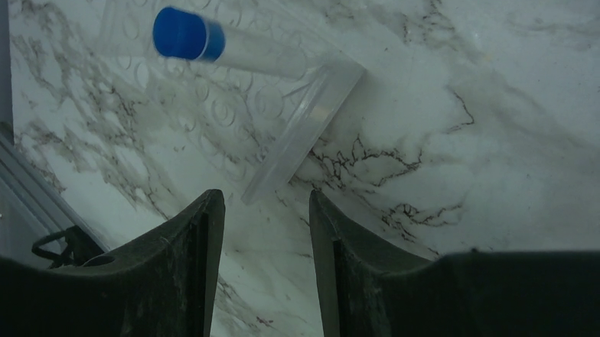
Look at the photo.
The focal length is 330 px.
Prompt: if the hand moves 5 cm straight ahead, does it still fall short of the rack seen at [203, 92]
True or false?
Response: true

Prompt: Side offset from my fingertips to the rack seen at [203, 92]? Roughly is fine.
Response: 4 cm to the left

